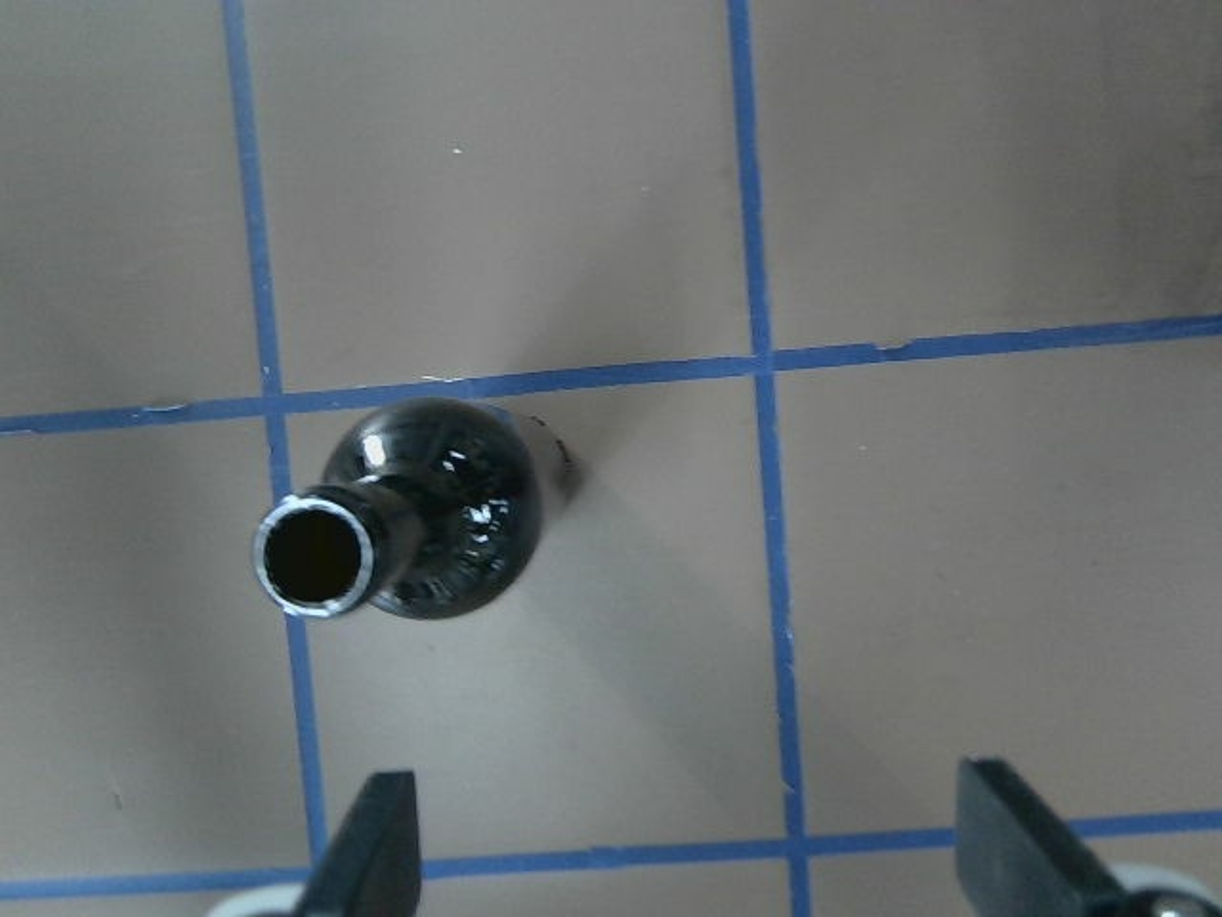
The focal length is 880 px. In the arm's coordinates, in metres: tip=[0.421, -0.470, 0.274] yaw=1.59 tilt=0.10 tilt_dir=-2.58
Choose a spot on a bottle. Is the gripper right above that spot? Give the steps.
Bottle: at (422, 520)
Going straight down, the gripper lands at: (672, 572)
Gap right in the picture ≈ -0.065 m
Gap up in the picture ≈ 0.044 m
Picture right, in the arm's axes = (cos(yaw), sin(yaw)) = (cos(1.59), sin(1.59)) = (-0.019, 1.000)
Picture up, in the arm's axes = (-sin(yaw), cos(yaw)) = (-1.000, -0.019)
Move = gap right · picture right + gap up · picture up = -0.065 · (-0.019, 1.000) + 0.044 · (-1.000, -0.019) = (-0.043, -0.066) m
Target = tip + move = (0.421, -0.470) + (-0.043, -0.066) = (0.378, -0.536) m
Distance to move = √((-0.043)² + (-0.066)²) = 0.079 m
Lined up (within 0.02 m)? 0.079 ≥ 0.02, so no
